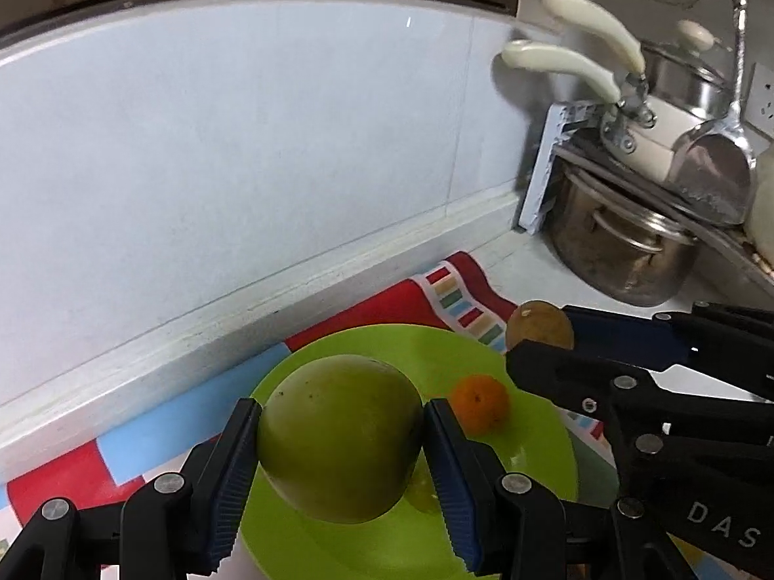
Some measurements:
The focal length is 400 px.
### Camera-wise, the green plate or the steel pot @ <628, 251>, which is closer?
The green plate

### The large green fruit @ <340, 422> — how wide is it in reality? A rough figure will do. Write numbers in words.
Four centimetres

### Do you think the yellow fruit @ <537, 322> or the large green fruit @ <340, 422> is closer to the camera?
The large green fruit

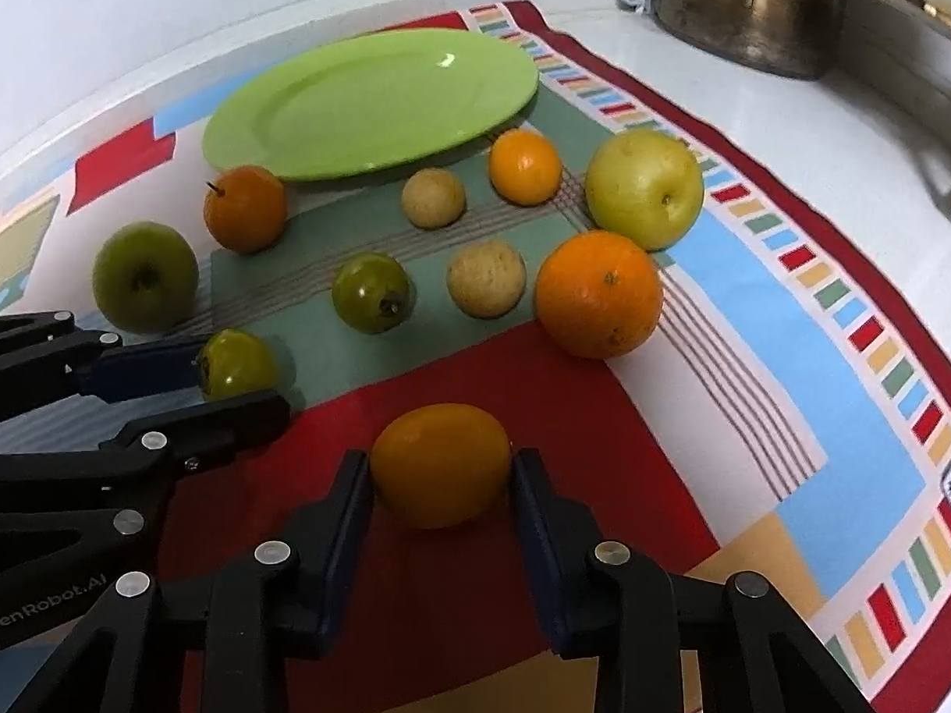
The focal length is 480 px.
### The large orange @ <596, 290> — how wide is it in reality? A rough figure will do. Write numbers in words.
Four centimetres

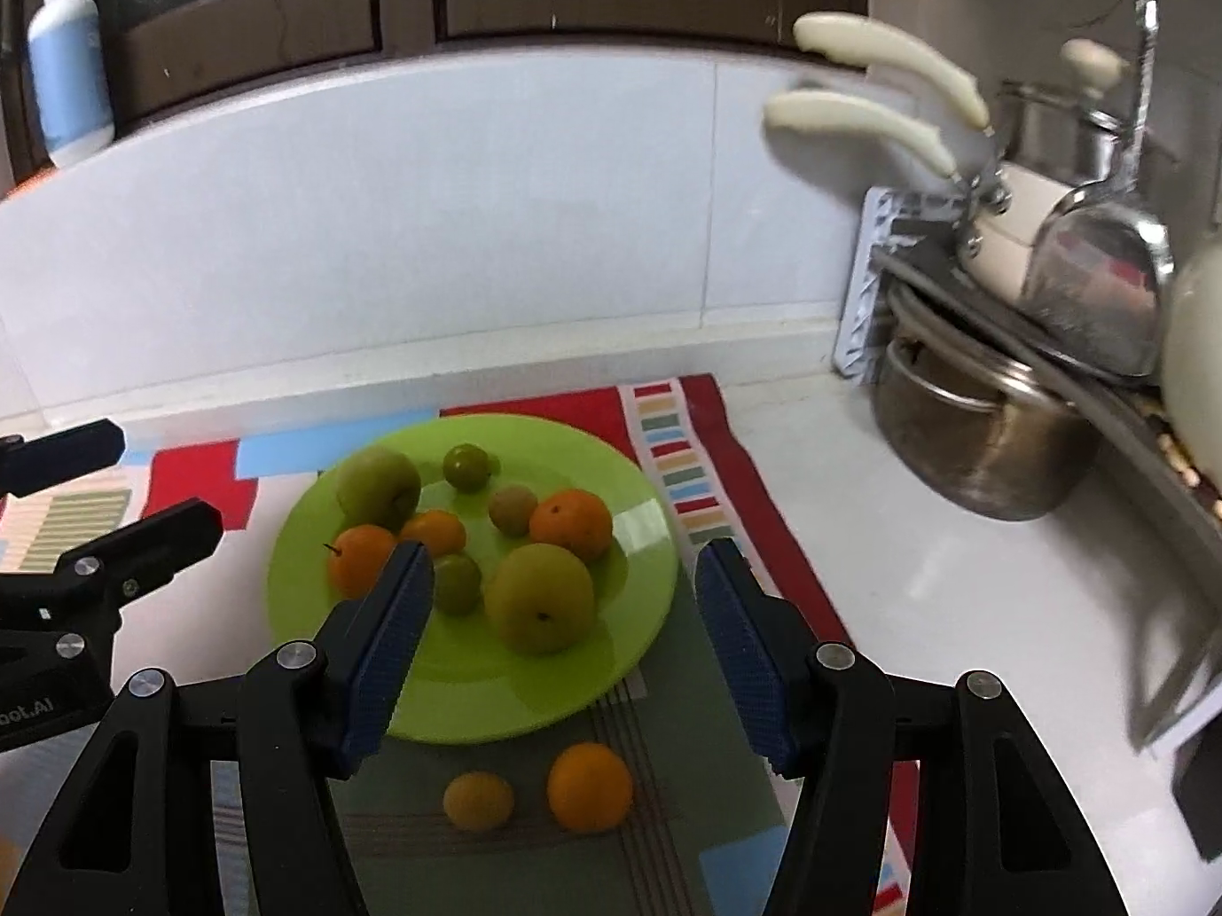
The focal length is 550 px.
### The big yellow-green fruit @ <539, 601> — how wide is it in reality? A rough figure will do. Write numbers in words.
Five centimetres

